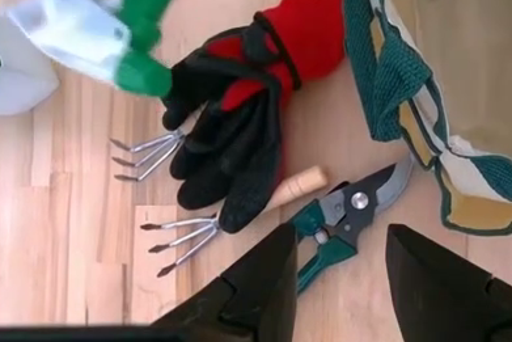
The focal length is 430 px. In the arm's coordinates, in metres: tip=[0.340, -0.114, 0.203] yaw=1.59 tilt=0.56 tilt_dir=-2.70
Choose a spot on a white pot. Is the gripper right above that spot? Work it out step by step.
White pot: pixel (24, 83)
Where the gripper would land: (394, 243)
Offset right in the picture: about -0.310 m
Offset up in the picture: about 0.140 m
Picture right, in the arm's axes = (cos(yaw), sin(yaw)) = (cos(1.59), sin(1.59)) = (-0.019, 1.000)
Picture up, in the arm's axes = (-sin(yaw), cos(yaw)) = (-1.000, -0.019)
Move = offset right * picture right + offset up * picture up = -0.310 * (-0.019, 1.000) + 0.140 * (-1.000, -0.019) = (-0.134, -0.313) m
Goal = tip + move = (0.340, -0.114) + (-0.134, -0.313) = (0.206, -0.427) m
Length of the move = sqrt((-0.134)^2 + (-0.313)^2) = 0.340 m
Lined up (within 0.02 m)? 0.340 >= 0.02, so no
